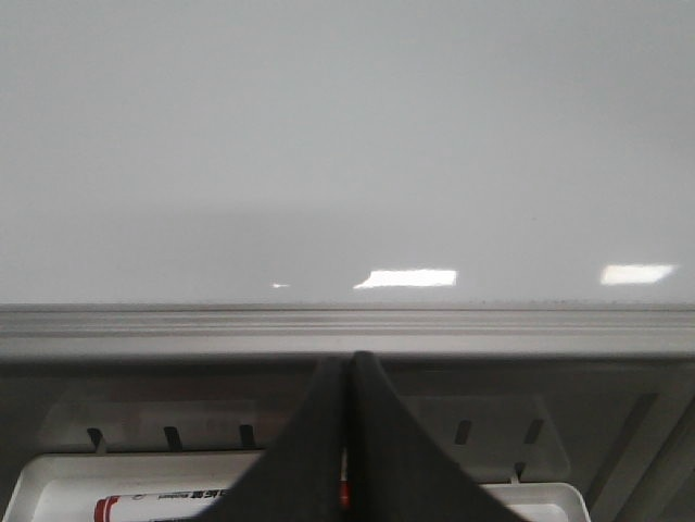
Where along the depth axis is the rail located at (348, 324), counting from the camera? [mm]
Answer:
I'd say 188 mm.
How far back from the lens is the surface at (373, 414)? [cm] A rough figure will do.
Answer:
Roughly 9 cm from the viewpoint.
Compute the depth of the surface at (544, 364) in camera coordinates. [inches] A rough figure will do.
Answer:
Depth: 7 in.
